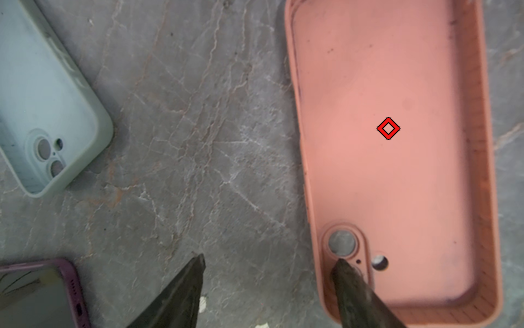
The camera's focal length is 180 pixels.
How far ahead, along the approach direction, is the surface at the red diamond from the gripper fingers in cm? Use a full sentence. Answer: In the pointing direction, the distance still to close between the jaws and the surface at the red diamond is 2.2 cm.
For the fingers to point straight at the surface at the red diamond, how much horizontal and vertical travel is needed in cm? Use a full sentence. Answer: Before approaching the surface at the red diamond, the arm must first move 5.8 cm to the right and 6.2 cm up.
